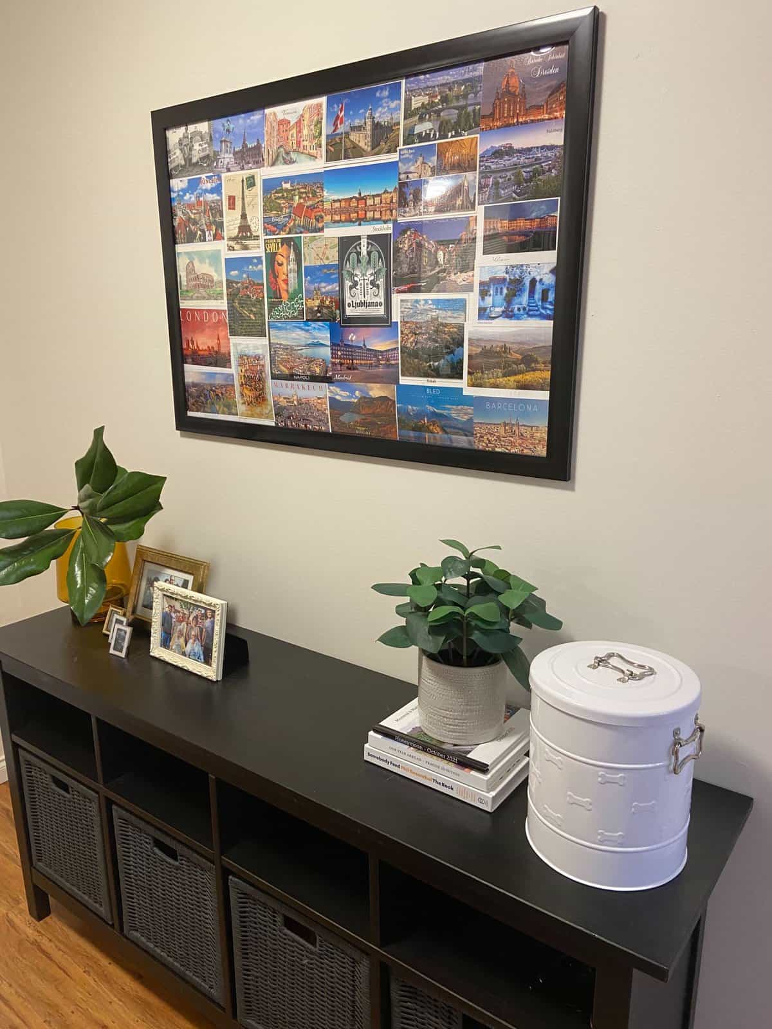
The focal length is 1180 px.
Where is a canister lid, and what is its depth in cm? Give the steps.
Pixel: (605, 683)
Edges: (530, 673), (699, 692)
Size in the image = √((699 - 530)² + (692 - 673)²) = 170 px
Physical size ≈ 23.8 cm
Depth = focal length × physical size / size in the image = 1180 × 23.8 / 170 = 165.2 cm
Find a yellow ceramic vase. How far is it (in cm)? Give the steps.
Pixel: (111, 572)
Edges: (56, 522), (123, 605)
Size in the image = √((123 - 56)² + (605 - 522)²) = 107 px
Physical size ≈ 23.4 cm
Depth = focal length × physical size / size in the image = 1180 × 23.4 / 107 = 258.1 cm
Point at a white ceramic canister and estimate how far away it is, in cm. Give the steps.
Pixel: (612, 764)
Edges: (610, 642), (612, 889)
Size in the image = √((612 - 610)² + (889 - 642)²) = 247 px
Physical size ≈ 34.4 cm
Depth = focal length × physical size / size in the image = 1180 × 34.4 / 247 = 164.3 cm
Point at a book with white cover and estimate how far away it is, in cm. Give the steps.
Pixel: (451, 784)
Edges: (365, 759), (511, 792)
Size in the image = √((511 - 365)² + (792 - 759)²) = 150 px
Physical size ≈ 23.6 cm
Depth = focal length × physical size / size in the image = 1180 × 23.6 / 150 = 185.7 cm
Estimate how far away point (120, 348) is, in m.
2.609
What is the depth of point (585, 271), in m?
1.865
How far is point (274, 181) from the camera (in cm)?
218.0
